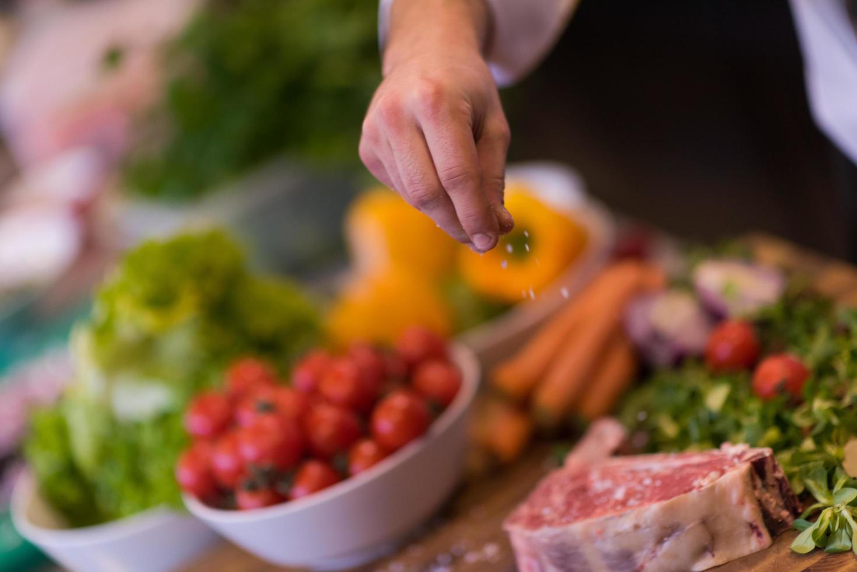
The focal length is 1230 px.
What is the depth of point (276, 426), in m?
0.733
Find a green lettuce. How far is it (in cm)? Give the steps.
Location: (156, 369)
Edge pixels: (51, 500), (243, 258)
Span in the image = √((243 - 51)² + (500 - 258)²) = 309 px
True span ≈ 21.3 cm
Depth = focal length × true span / span in the image = 1230 × 21.3 / 309 = 84.8 cm
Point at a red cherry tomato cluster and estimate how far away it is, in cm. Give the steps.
Location: (312, 419)
Edge pixels: (175, 471), (456, 368)
Span in the image = √((456 - 175)² + (471 - 368)²) = 299 px
True span ≈ 18.4 cm
Depth = focal length × true span / span in the image = 1230 × 18.4 / 299 = 75.7 cm
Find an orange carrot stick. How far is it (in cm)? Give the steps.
Location: (563, 327)
Edge pixels: (500, 389), (635, 261)
Span in the image = √((635 - 500)² + (389 - 261)²) = 186 px
True span ≈ 13.2 cm
Depth = focal length × true span / span in the image = 1230 × 13.2 / 186 = 87.3 cm
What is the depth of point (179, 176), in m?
1.179
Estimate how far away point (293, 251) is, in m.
1.217
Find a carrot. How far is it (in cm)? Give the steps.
Location: (587, 349)
Edge pixels: (537, 419), (645, 265)
Span in the image = √((645 - 537)² + (419 - 265)²) = 188 px
True span ≈ 12.8 cm
Depth = focal length × true span / span in the image = 1230 × 12.8 / 188 = 83.7 cm
